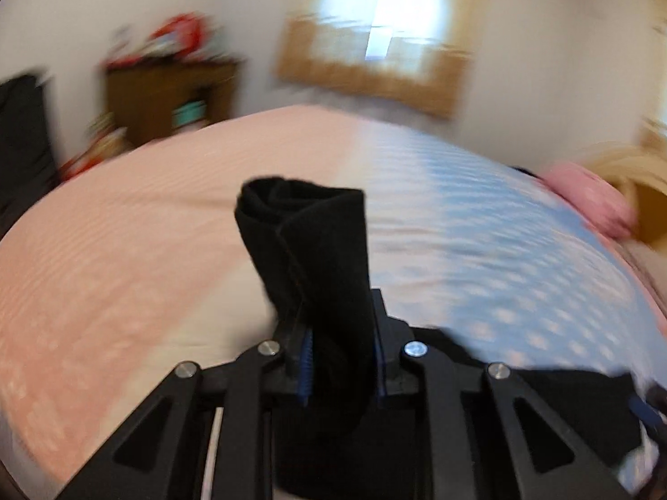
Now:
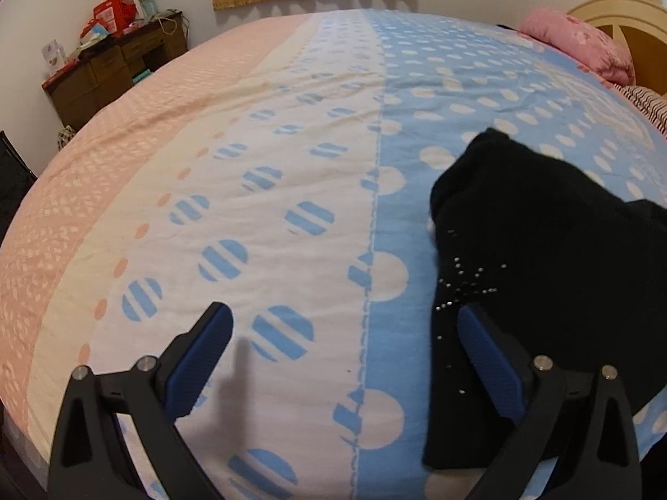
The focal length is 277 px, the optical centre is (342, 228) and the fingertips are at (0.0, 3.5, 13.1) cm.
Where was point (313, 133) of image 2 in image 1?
[392, 290]
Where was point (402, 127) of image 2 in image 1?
[459, 300]
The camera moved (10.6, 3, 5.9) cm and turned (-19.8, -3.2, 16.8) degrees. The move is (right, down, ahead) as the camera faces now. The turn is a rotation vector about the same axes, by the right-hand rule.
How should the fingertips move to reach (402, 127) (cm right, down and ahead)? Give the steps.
Same point in image 1: (459, 300)
Lens distortion: too large to triangulate
Depth by eye: about 24.4 cm
Right of the camera: about 5.7 cm
Down from the camera: about -9.5 cm
From the fingertips = (right, down, depth) - fingertips = (5.7, -9.5, 24.4) - (0.0, 3.5, 13.1) = (5.7, -13.0, 11.3) cm
Between the fingers? no
